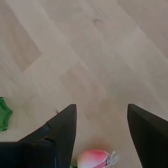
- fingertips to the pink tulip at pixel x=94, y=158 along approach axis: 5.5 cm
